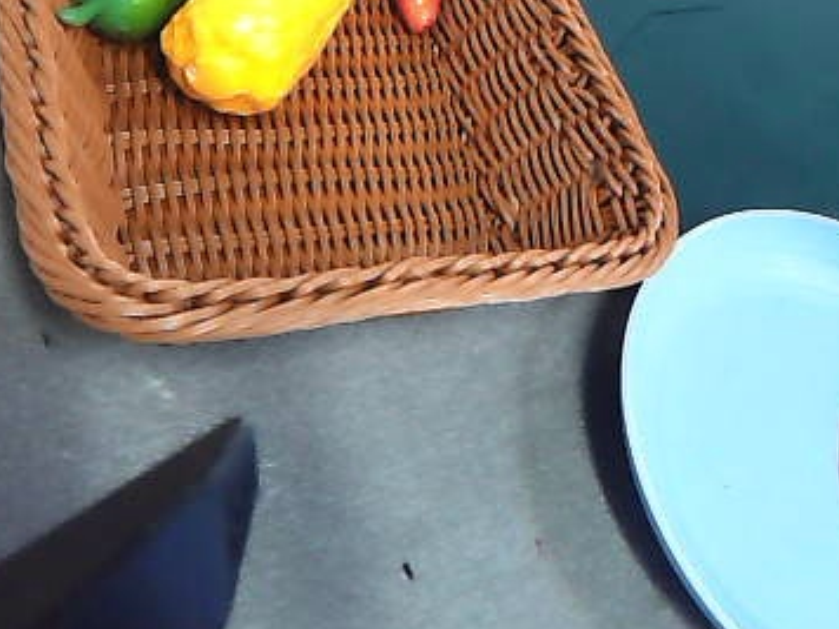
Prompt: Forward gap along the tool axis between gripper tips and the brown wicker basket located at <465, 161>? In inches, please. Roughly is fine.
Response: The brown wicker basket located at <465, 161>: 11in.

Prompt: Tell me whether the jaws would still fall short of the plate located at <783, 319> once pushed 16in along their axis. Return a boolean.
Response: false

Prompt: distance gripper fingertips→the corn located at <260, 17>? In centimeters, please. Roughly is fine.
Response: approx 25cm

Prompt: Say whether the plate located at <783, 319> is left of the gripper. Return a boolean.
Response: false

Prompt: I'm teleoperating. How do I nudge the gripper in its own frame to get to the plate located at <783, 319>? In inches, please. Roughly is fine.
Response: Move 4in to the right, 5in down and 11in forward.

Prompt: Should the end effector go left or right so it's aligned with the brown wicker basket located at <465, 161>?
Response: Left for the brown wicker basket located at <465, 161>.

